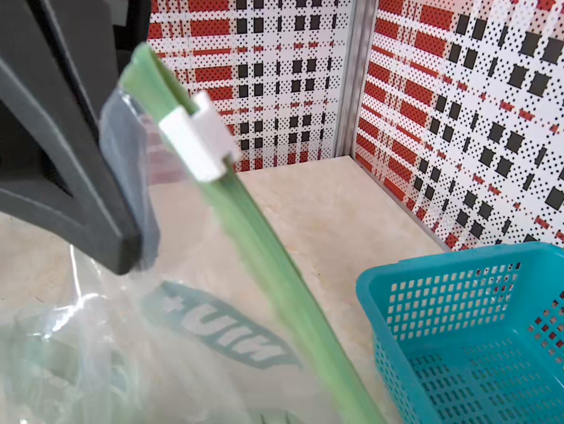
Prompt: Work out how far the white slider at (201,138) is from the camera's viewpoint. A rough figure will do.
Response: 8 cm.

